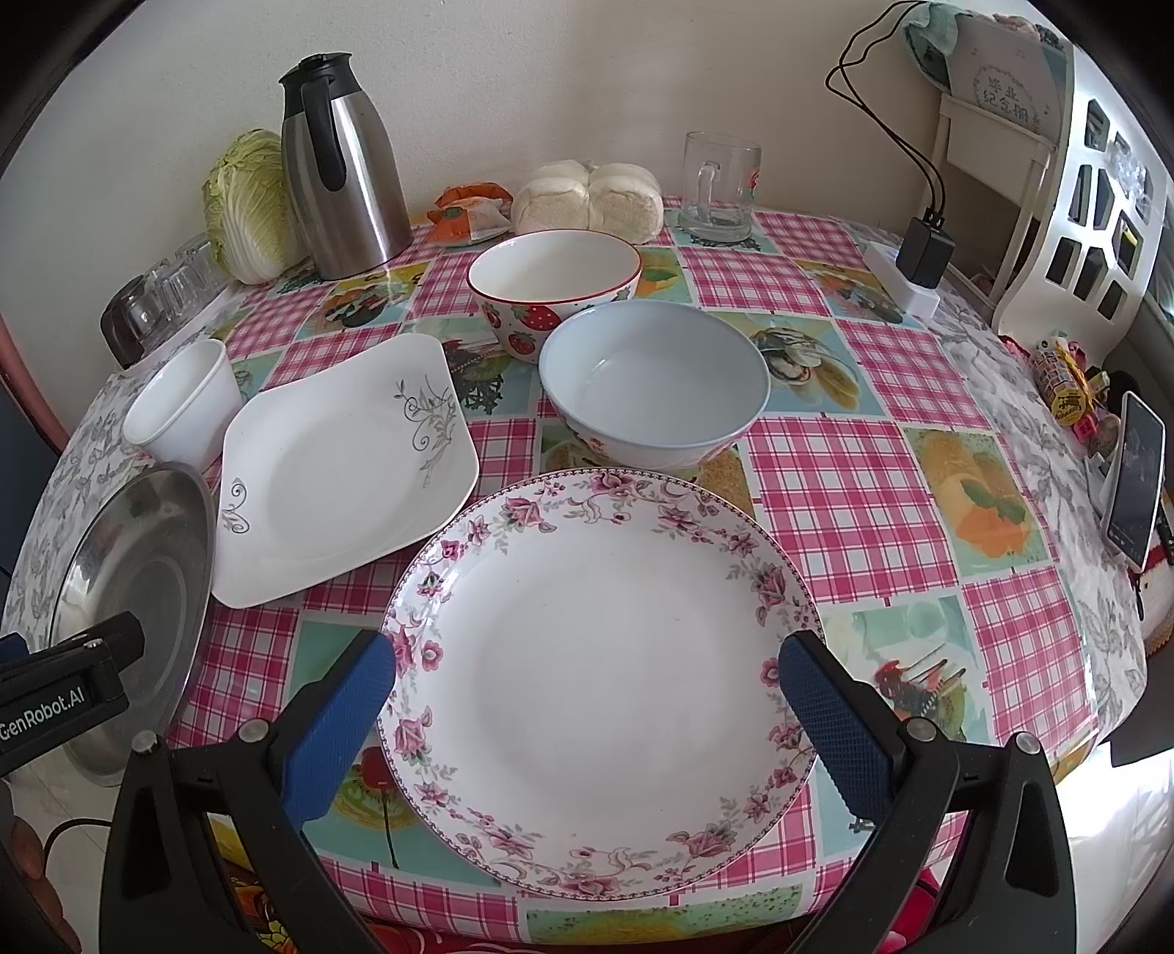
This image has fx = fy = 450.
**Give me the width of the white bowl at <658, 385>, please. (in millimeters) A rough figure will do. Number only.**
110

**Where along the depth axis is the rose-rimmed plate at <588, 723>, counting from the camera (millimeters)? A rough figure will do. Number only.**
168

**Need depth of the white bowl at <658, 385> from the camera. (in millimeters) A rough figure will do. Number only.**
245

